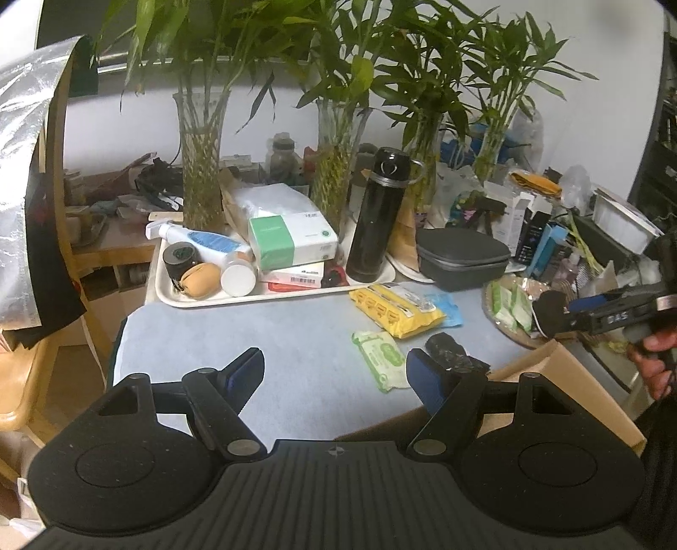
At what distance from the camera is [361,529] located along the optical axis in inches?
1.50

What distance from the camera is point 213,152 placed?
1.672 ft

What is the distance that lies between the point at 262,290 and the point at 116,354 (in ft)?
0.85

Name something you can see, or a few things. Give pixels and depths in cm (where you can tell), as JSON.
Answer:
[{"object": "blue pack", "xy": [447, 309]}, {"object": "tissue box", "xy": [292, 241], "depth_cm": 49.2}, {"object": "black flask", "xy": [379, 216], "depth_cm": 51.0}, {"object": "white tray", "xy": [169, 292], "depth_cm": 45.2}, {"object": "round woven basket", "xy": [495, 313], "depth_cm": 54.4}, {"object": "blue-grey table mat", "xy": [254, 339], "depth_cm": 42.8}]

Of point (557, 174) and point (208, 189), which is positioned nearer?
point (208, 189)

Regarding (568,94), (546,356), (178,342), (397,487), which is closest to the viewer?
(397,487)

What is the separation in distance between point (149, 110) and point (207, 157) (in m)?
0.60

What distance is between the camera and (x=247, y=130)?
0.96 meters

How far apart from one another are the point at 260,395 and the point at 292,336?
4.34 inches

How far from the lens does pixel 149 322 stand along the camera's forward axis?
408 millimetres

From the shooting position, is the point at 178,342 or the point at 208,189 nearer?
the point at 178,342

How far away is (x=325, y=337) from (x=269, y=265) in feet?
0.48

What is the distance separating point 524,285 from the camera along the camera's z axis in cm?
63.5

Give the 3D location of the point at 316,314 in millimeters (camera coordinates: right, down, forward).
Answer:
(-30, 51, 492)

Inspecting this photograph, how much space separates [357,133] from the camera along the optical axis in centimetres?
54.7

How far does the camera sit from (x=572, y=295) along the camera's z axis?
556 millimetres

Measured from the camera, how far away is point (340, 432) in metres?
0.34

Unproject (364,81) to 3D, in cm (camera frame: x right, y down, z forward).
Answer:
(4.3, -29.4, 39.2)
